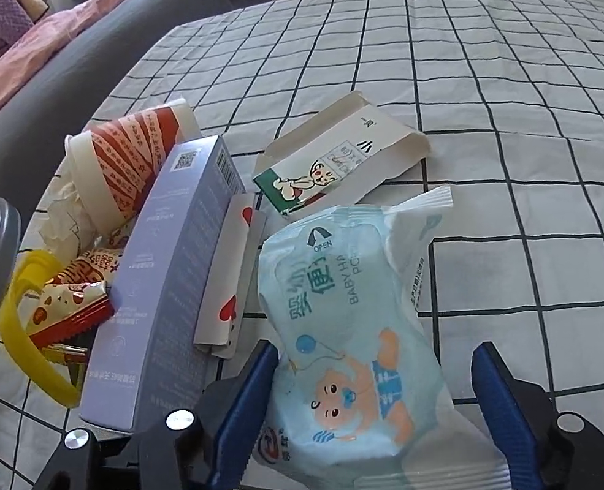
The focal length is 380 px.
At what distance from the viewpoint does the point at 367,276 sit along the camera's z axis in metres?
0.10

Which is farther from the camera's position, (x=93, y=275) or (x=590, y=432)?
(x=93, y=275)

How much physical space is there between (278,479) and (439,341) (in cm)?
8.6

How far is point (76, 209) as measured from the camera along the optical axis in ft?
0.60

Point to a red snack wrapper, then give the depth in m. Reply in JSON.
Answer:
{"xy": [68, 294], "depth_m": 0.137}

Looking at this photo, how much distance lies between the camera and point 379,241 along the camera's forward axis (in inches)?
3.93

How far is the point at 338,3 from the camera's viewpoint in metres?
0.41

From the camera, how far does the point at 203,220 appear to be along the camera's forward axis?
174mm

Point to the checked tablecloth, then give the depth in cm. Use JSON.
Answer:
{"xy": [589, 209], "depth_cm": 15.7}

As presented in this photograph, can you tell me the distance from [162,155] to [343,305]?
15.6 centimetres

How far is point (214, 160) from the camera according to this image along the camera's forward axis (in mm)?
188

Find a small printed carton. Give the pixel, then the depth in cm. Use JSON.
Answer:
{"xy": [339, 160], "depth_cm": 18.5}

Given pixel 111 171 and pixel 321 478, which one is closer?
pixel 321 478

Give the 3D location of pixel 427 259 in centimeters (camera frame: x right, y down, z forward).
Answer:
(5.7, 0.7, 16.7)

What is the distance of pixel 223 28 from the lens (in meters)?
0.45

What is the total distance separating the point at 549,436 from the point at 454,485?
0.03 meters

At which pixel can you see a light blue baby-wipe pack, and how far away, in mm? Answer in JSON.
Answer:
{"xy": [351, 332], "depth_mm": 97}

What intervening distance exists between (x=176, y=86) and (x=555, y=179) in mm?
354

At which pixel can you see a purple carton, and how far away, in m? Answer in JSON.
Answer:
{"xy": [166, 282], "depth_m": 0.142}

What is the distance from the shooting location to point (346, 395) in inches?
3.64

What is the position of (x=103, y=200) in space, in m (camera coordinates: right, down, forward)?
(-0.114, -0.025, 0.193)

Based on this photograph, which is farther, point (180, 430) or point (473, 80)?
point (473, 80)
